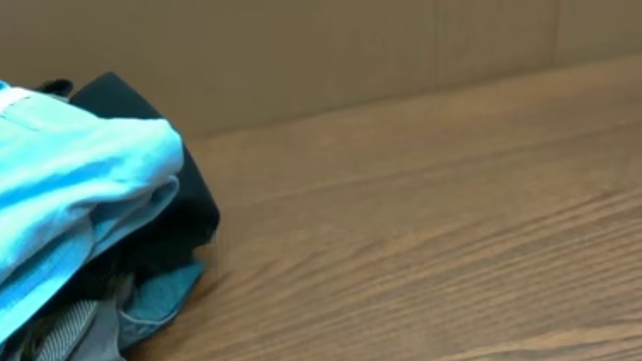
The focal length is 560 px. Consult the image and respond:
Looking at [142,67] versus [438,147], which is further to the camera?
[142,67]

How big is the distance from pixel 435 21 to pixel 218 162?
0.903ft

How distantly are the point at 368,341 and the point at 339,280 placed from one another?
60 mm

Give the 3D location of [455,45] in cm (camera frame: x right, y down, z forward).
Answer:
(14.9, -14.9, 62.2)

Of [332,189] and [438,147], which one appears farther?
[438,147]

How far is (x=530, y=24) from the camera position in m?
0.628

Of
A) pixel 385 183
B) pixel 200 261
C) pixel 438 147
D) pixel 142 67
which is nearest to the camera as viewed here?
pixel 200 261

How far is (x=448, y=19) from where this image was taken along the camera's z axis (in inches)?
23.83

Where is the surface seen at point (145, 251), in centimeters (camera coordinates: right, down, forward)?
(-10.7, 4.3, 33.3)

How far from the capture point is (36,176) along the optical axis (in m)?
0.262

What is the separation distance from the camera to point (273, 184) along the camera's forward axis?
1.644ft

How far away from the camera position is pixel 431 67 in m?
0.628

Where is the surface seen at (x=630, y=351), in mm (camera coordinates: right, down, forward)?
(167, 92, 292)

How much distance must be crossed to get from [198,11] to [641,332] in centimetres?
46.0

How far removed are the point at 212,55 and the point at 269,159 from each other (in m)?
0.126

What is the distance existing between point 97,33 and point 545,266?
0.451 m

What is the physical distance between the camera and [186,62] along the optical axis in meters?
0.571

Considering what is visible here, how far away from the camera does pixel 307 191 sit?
0.484 m

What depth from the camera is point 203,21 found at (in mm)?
555

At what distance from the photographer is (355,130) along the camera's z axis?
57.9cm

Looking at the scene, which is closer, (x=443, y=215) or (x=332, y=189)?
(x=443, y=215)

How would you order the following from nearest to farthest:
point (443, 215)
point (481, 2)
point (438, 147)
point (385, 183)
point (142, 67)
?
point (443, 215) → point (385, 183) → point (438, 147) → point (142, 67) → point (481, 2)

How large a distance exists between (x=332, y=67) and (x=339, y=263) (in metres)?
0.279
